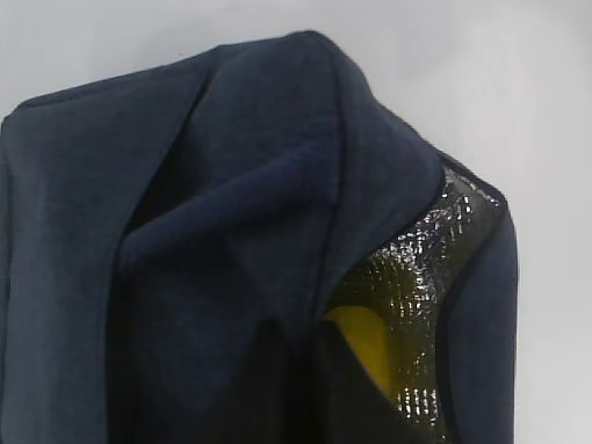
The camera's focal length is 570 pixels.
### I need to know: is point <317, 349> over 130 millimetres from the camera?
No

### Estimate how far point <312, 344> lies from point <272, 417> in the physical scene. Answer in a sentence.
They're about 25 millimetres apart.

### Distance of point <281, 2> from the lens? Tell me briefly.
355 millimetres, roughly.

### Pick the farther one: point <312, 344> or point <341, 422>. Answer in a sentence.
I'd go with point <312, 344>.

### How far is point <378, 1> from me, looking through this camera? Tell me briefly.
Maybe 369 millimetres.

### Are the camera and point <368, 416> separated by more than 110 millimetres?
No

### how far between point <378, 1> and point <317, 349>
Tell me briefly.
Somewhere around 318 millimetres.

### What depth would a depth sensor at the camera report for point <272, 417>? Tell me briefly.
Around 82 millimetres.

